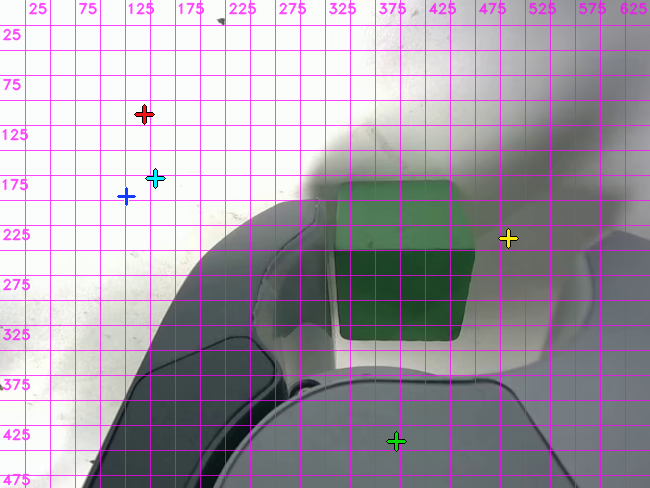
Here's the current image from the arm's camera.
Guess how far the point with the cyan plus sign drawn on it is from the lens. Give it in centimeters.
Maybe 15.6 centimetres.
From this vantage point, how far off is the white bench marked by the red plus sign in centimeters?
The camera is 14.1 centimetres from the white bench marked by the red plus sign.
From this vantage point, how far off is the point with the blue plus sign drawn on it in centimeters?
I'd say 16.2 centimetres.
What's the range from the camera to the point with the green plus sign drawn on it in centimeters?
It's about 5.3 centimetres away.
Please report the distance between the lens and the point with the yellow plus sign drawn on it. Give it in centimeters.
16.1 centimetres from the camera.
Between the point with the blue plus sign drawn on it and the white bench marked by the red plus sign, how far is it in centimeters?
Best guess: 3.7 centimetres.
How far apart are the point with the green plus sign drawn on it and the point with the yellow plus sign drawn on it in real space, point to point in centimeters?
About 12.8 centimetres, straight-line.
